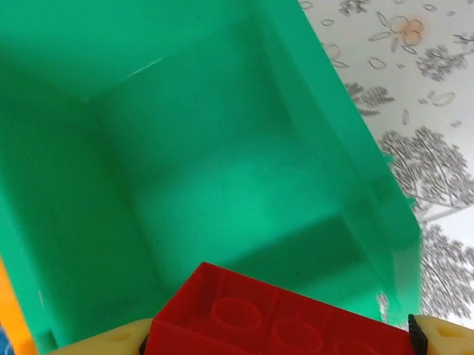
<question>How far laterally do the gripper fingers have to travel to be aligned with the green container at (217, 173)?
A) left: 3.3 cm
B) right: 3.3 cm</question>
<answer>A</answer>
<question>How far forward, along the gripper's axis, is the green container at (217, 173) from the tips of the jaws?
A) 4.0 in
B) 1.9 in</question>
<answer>A</answer>
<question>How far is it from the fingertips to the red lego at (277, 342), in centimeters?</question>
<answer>2.1 cm</answer>
